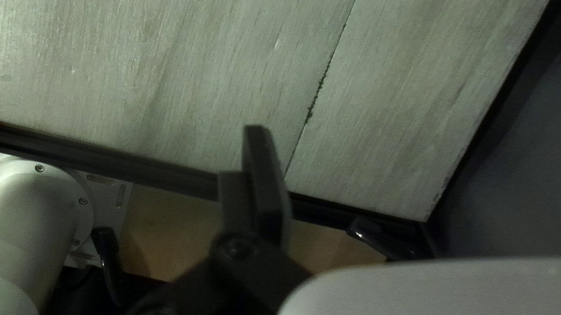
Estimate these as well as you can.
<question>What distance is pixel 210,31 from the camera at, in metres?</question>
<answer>Roughly 0.463 m.</answer>
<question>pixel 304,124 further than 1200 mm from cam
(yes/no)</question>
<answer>No</answer>
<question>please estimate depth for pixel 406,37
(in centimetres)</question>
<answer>Its depth is about 48.6 cm.</answer>
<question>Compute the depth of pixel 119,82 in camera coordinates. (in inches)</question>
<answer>That's 18.8 in.</answer>
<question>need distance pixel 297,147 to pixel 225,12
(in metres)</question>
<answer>I get 0.152 m.</answer>
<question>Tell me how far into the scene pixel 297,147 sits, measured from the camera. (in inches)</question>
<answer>That's 20.9 in.</answer>
